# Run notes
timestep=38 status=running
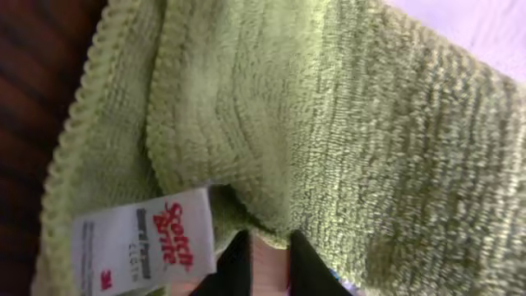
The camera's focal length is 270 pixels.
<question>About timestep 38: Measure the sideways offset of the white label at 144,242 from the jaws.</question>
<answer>Left 0.03 m</answer>
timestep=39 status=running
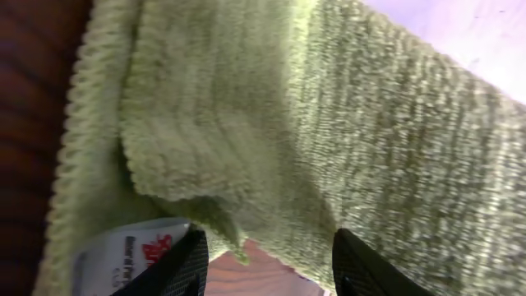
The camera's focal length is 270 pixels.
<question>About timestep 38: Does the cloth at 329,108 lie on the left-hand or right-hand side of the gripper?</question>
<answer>Right</answer>
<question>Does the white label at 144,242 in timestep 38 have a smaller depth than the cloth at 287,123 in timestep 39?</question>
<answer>Yes</answer>
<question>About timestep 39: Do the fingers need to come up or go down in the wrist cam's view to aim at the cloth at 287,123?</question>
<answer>Up</answer>
